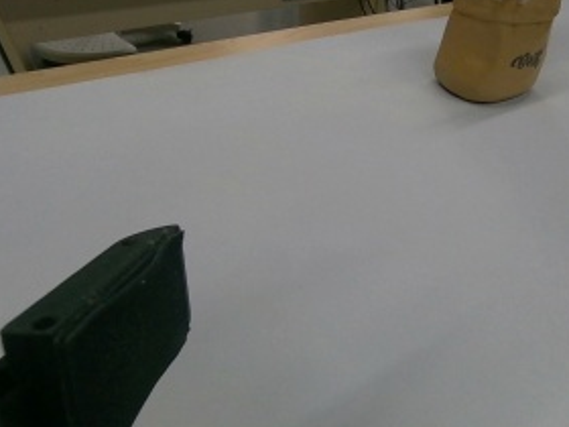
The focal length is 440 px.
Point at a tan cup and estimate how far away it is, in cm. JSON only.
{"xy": [490, 57], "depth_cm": 31.6}
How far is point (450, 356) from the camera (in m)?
0.173
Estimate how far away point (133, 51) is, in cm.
170.4
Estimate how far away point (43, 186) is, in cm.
24.3
